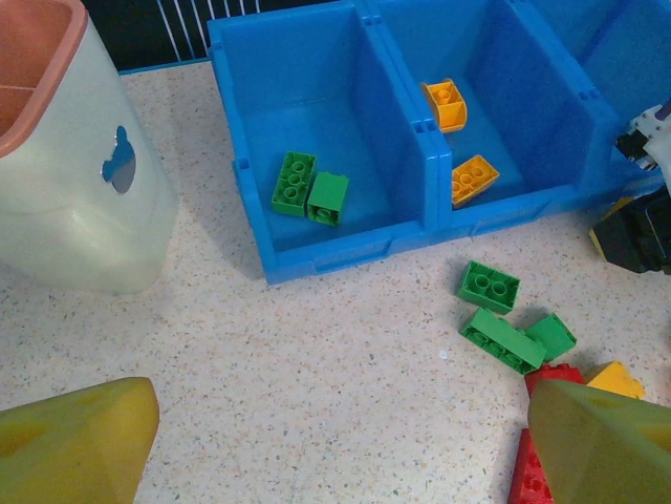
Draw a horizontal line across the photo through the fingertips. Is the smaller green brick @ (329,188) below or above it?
above
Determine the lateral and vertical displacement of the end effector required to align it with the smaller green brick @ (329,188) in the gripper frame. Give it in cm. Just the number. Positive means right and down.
(-1.2, 5.2)
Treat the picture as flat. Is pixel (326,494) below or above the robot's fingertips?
below
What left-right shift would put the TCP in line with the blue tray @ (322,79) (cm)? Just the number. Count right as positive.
-2.4
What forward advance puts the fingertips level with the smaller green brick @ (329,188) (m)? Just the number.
0.309
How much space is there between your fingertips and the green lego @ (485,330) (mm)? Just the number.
278
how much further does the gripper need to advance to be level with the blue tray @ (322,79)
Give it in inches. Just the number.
16.9
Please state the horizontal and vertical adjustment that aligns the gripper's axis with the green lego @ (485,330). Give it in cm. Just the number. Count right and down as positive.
(12.1, 14.0)
